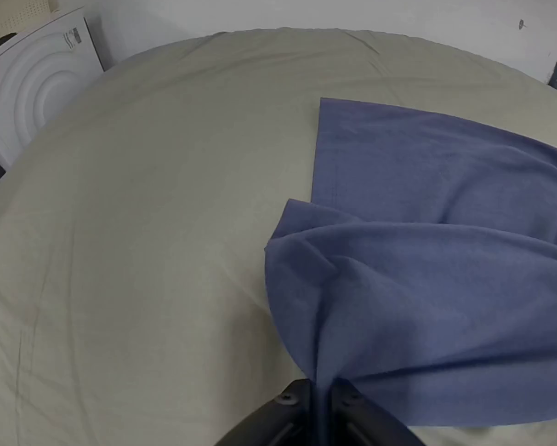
Query: Which lies at a shorter distance from the camera: the spot at [348, 408] or the spot at [137, 192]?
Result: The spot at [348, 408]
Query: Give me the depth of the spot at [221, 349]. No need to be exact.
Result: 14cm
Query: Can you estimate how far the spot at [151, 336] is from the spot at [502, 309]? No need to be exact.
Result: 24cm
Query: Guess how far the spot at [243, 310] is from the lens. No need to be exact.
Result: 15cm
Query: closest to cam between the spot at [465, 397] and the spot at [502, 309]?
Result: The spot at [465, 397]
